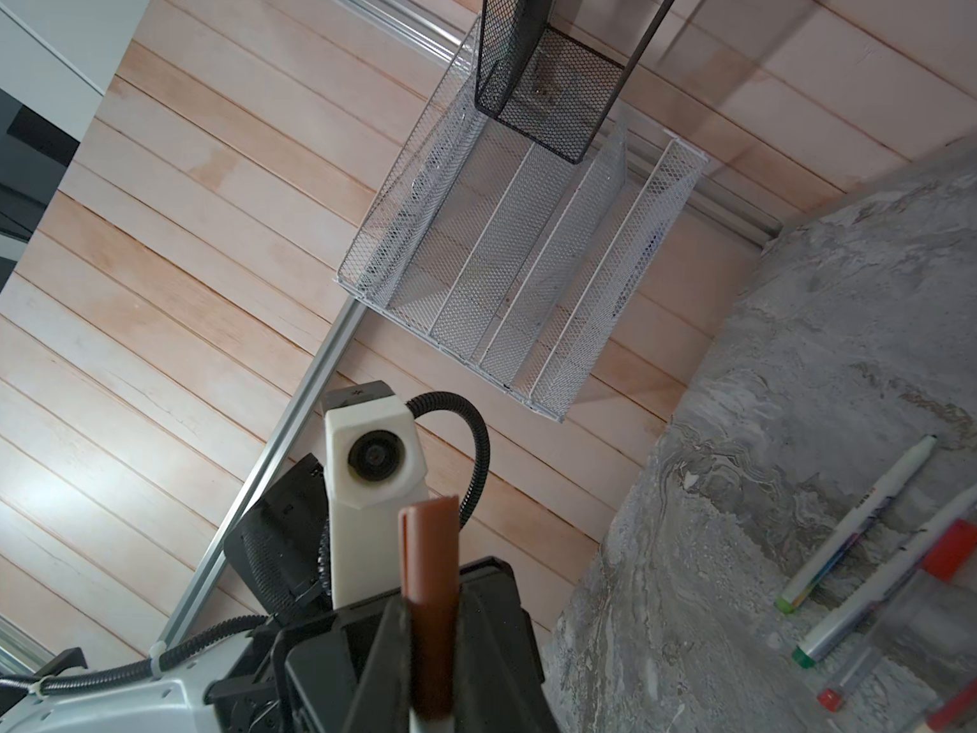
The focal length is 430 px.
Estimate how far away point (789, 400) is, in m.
0.376
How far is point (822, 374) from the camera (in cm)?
35.4
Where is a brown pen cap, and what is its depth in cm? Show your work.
Pixel: (427, 520)
Edges: (429, 500), (429, 719)
Span in pixels = 719 − 500 = 219 px
True span ≈ 4.0 cm
Depth = focal length × true span ÷ span in pixels = 430 × 4.0 ÷ 219 = 7.9 cm
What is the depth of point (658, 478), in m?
0.503
